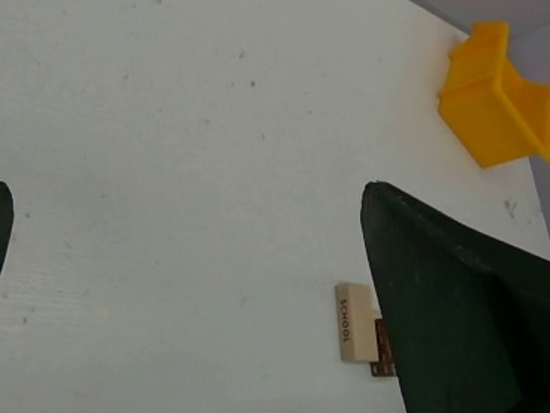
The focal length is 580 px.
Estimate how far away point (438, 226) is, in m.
0.11
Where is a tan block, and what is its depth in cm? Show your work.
Pixel: (353, 325)
Edges: (355, 283), (362, 362)
Size in the image = sqrt((362 - 355)^2 + (362 - 283)^2) = 79 px
True size ≈ 6.0 cm
Depth = focal length * true size / size in the image = 580 * 6.0 / 79 = 44.1 cm
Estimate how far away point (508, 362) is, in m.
0.08
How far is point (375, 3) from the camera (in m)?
0.69
